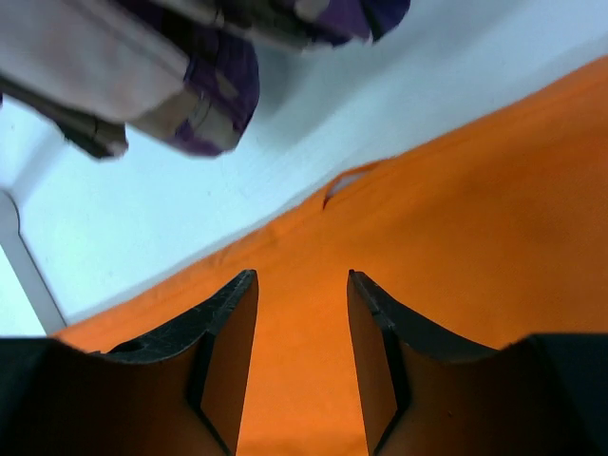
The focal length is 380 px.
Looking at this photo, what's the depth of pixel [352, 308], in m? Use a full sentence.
Measured from the camera, pixel [352, 308] is 0.140 meters away.
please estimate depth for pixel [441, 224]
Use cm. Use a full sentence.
The distance between the lens and pixel [441, 224] is 20.7 centimeters.
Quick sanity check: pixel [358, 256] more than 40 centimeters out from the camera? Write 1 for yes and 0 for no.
0
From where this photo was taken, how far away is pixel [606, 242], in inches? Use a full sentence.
Pixel [606, 242] lies at roughly 7.0 inches from the camera.
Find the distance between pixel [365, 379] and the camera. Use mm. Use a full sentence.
The camera sees pixel [365, 379] at a depth of 114 millimeters.
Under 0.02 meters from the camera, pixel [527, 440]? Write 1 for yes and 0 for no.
0
